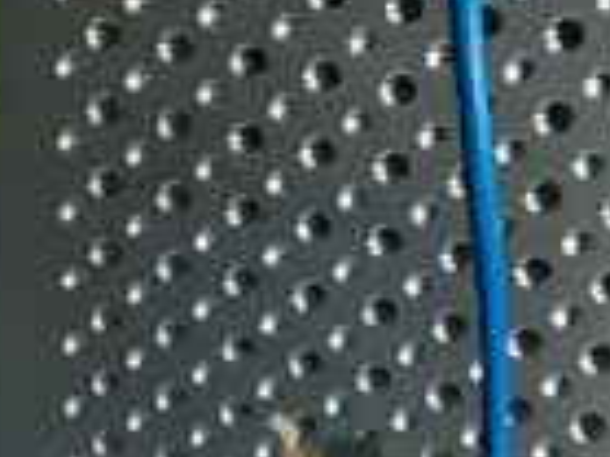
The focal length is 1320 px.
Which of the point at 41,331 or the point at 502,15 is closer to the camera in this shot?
the point at 502,15

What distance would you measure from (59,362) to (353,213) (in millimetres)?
107

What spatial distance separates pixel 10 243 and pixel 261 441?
8.9 centimetres

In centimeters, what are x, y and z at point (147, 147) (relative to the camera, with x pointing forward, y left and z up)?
(36.4, 4.1, 2.1)

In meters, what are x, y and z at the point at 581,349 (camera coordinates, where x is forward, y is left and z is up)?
(0.331, -0.070, -0.031)

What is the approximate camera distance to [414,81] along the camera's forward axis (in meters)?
0.333

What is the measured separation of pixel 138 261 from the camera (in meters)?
0.376

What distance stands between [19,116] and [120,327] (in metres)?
0.063

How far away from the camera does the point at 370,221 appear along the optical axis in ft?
1.128

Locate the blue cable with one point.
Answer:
(480,138)

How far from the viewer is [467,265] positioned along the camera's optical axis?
1.107ft

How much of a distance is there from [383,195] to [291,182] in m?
0.027

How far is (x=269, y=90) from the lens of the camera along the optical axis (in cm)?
34.4

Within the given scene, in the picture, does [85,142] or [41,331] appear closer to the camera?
[85,142]

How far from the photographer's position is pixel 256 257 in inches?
14.18

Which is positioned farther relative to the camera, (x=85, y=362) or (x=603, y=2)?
(x=85, y=362)

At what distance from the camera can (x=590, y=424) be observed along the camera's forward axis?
1.121ft

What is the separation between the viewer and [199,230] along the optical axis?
36.5cm
